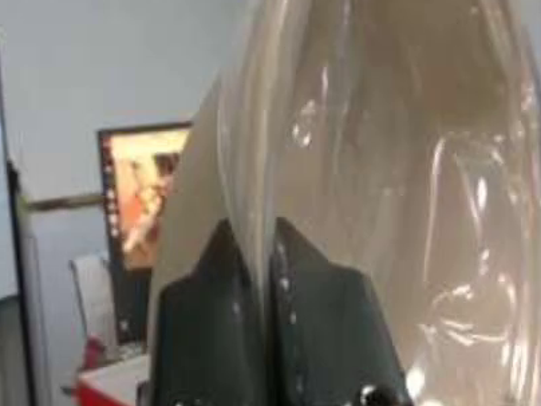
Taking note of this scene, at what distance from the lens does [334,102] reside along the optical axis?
19.7 cm

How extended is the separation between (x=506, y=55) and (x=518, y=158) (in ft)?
0.082

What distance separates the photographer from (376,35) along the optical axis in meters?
0.205

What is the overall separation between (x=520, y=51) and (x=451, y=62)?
0.023 m

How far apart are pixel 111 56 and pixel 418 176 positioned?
3443mm

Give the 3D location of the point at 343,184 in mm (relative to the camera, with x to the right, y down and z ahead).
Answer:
(21, -4, 198)

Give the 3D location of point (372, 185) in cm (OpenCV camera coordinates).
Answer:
(3.1, -0.4, 20.5)

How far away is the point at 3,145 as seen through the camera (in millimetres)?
2728

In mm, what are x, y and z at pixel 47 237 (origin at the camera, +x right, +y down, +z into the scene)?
(-1008, 118, 2846)

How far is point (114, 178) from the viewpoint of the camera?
1.382 metres

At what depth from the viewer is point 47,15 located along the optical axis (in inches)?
121.78

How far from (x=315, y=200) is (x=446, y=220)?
4.8 centimetres

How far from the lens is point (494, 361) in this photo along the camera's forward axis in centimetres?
20.4

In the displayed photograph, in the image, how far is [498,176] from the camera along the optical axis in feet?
0.713

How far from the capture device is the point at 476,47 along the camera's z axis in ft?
0.705

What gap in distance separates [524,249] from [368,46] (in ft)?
0.224

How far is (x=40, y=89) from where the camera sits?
3021 millimetres
